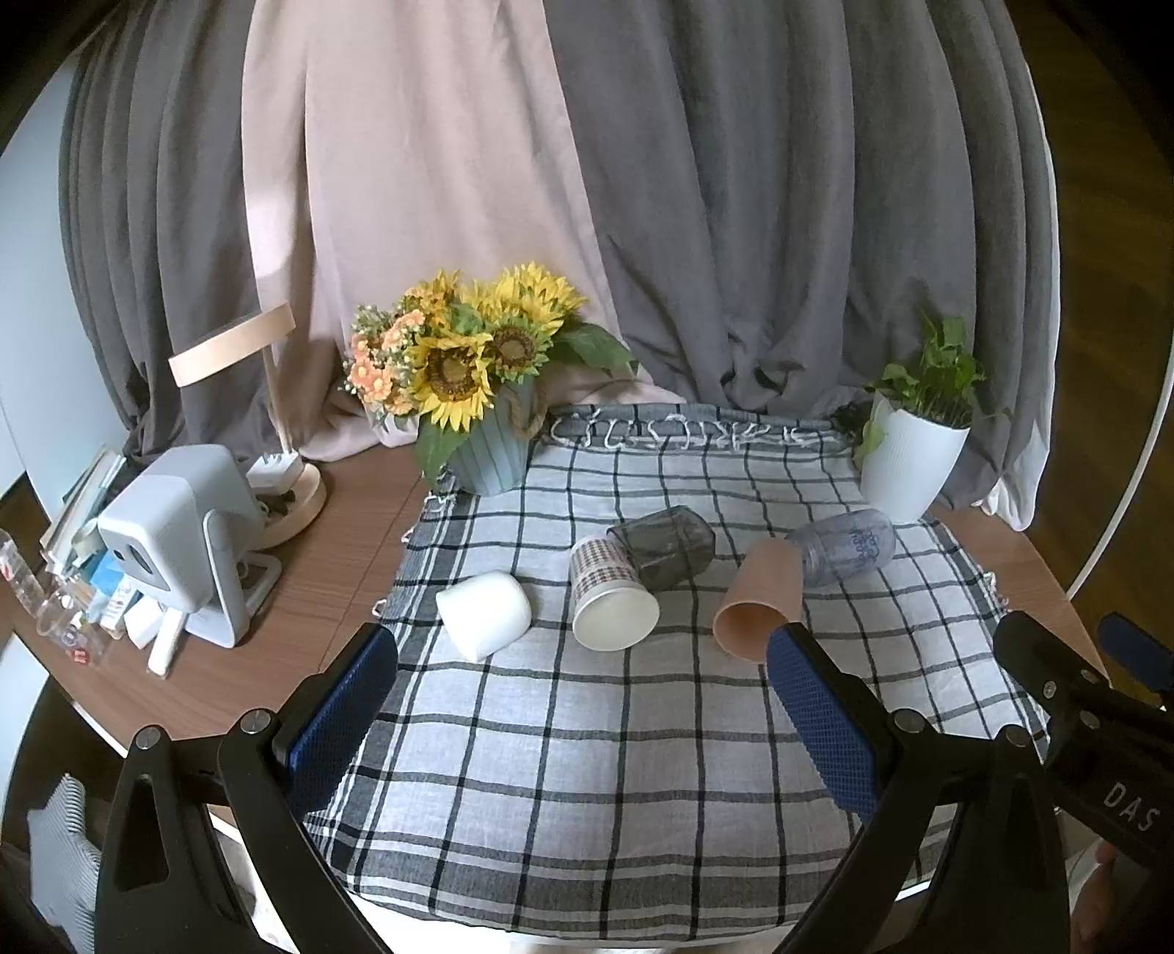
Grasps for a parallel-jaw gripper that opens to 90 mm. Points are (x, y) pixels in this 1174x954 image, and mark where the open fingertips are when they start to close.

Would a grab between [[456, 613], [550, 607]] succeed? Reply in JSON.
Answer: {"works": false, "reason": "finger_hits_object"}

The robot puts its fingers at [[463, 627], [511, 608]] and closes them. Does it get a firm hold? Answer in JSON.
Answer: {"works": false, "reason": "too_narrow"}

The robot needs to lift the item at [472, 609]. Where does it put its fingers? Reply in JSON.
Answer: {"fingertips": [[442, 638], [531, 598]]}

